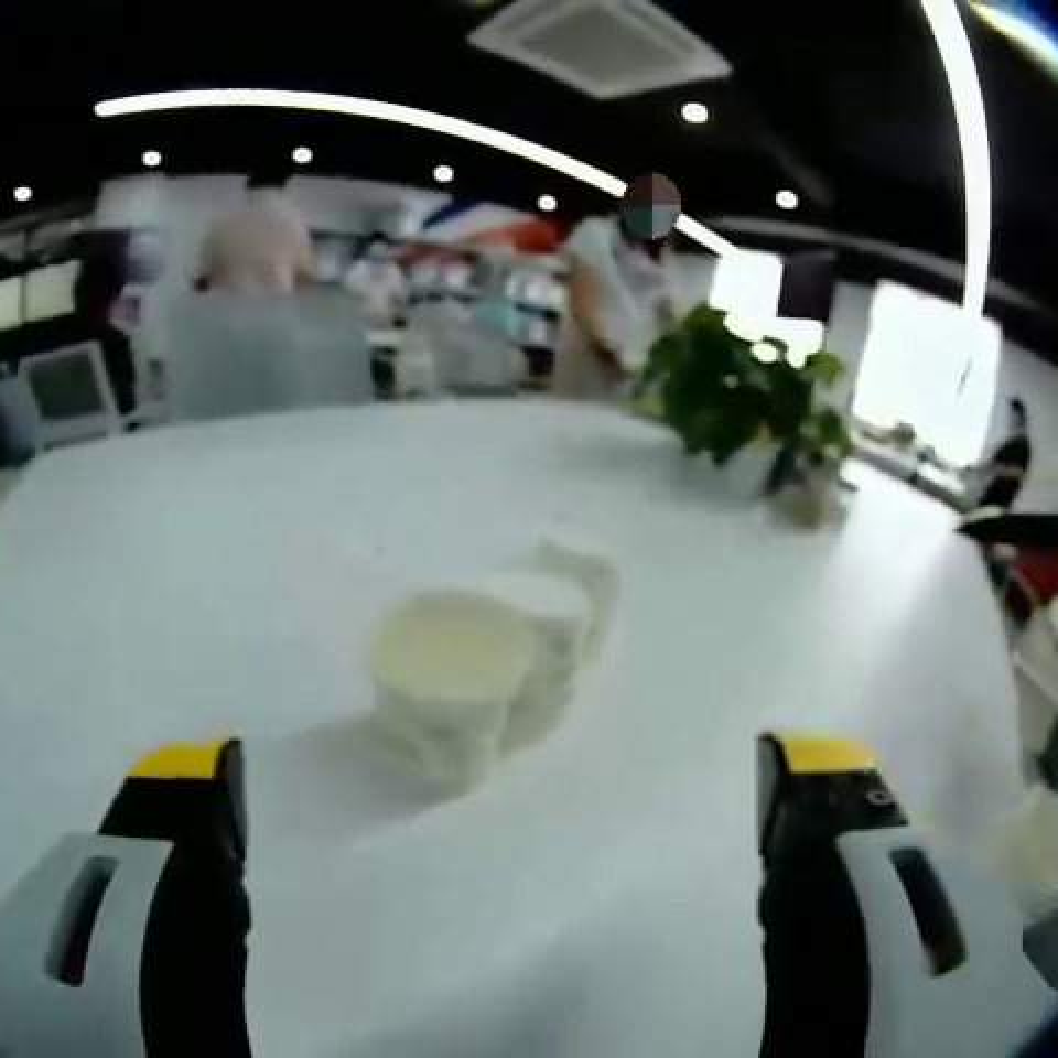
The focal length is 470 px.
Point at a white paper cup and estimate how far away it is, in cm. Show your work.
Position in the image: (452, 651)
Opposite edges: (370, 657), (509, 706)
Size in the image = √((509 - 370)² + (706 - 657)²) = 147 px
True size ≈ 6.2 cm
Distance from the camera = focal length × true size / size in the image = 470 × 6.2 / 147 = 19.8 cm
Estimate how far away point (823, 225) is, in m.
2.996
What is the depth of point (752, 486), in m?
0.689
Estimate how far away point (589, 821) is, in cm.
20.5
